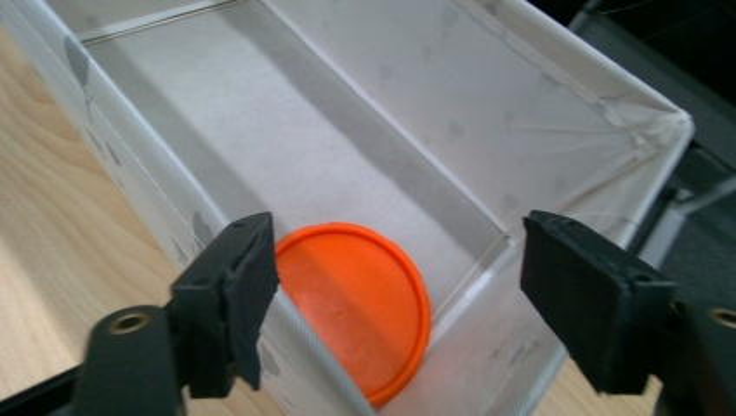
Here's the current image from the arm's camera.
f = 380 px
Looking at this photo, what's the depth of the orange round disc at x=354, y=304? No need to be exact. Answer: about 31 cm
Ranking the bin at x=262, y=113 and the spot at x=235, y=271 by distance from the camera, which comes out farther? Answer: the bin at x=262, y=113
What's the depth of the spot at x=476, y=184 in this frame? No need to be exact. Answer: about 40 cm
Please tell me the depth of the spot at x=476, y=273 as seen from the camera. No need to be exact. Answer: about 37 cm
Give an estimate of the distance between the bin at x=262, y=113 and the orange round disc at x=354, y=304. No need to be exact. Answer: about 22 cm
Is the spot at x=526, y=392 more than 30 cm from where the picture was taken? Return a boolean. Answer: false
